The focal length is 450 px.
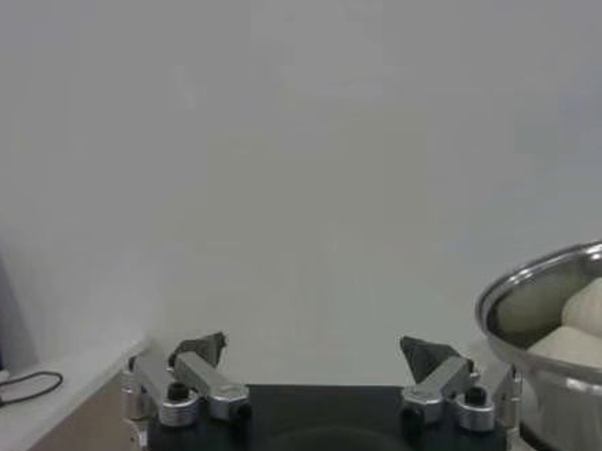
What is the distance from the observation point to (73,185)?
734mm

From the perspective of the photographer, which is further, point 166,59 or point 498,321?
point 166,59

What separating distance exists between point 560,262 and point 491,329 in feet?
0.413

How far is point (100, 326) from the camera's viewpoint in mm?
748

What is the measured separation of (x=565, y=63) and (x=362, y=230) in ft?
1.144

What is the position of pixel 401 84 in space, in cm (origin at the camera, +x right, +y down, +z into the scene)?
(14.1, -19.9, 64.0)

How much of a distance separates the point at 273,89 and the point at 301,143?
8.9cm

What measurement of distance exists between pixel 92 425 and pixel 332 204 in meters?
0.562

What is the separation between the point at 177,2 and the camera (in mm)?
680

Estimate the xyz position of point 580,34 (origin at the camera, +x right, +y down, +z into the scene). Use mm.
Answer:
(365, -248, 590)

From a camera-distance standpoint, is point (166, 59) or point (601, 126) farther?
point (166, 59)

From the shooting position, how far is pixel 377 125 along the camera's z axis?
25.67 inches

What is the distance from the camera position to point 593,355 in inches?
12.00

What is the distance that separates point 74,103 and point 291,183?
376 mm

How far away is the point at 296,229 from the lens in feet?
2.252

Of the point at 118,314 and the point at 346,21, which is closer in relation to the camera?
the point at 346,21

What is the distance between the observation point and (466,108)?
0.628m

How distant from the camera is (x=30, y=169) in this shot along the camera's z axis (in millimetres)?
742

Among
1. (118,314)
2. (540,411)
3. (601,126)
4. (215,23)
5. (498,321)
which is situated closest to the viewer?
(540,411)

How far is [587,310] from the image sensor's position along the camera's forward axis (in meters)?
0.396

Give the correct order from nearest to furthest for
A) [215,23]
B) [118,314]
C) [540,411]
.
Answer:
[540,411] < [215,23] < [118,314]

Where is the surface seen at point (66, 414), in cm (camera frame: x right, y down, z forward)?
(-27.0, 21.7, 50.9)

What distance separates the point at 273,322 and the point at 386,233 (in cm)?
22.3
